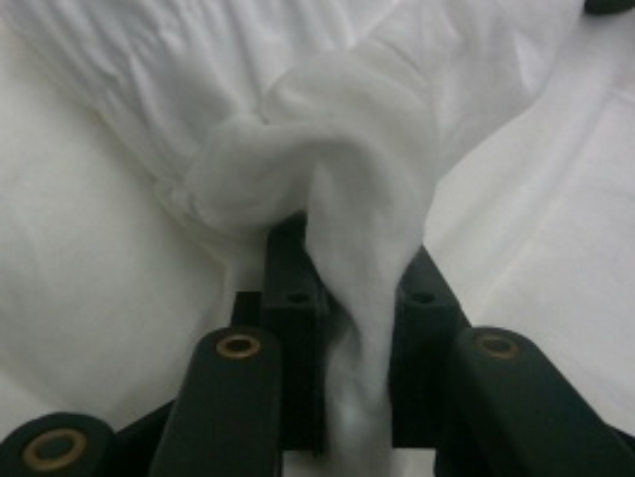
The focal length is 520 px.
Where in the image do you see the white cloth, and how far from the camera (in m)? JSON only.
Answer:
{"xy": [357, 201], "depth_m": 0.088}

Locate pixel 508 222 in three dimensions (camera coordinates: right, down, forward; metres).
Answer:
(0.052, -0.004, 0.147)

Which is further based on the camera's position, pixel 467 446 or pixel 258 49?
pixel 258 49

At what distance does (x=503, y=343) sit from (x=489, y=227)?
7.7 centimetres

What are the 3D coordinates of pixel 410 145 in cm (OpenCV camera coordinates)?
(1.6, -1.6, 9.1)

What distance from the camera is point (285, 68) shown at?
0.328ft

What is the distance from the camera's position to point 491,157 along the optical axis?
153 millimetres

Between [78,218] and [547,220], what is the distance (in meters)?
0.12

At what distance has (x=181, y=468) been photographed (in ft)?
0.17

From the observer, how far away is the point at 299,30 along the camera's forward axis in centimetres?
10.1

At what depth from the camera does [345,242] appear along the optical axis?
87 mm

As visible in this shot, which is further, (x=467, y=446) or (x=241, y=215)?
(x=241, y=215)

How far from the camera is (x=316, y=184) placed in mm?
90

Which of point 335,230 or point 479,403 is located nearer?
point 479,403

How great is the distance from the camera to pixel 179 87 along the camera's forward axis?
0.330 feet

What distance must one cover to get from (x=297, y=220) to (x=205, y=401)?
0.150 feet

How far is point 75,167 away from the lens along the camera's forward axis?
0.12 meters

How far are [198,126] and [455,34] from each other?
0.05 meters
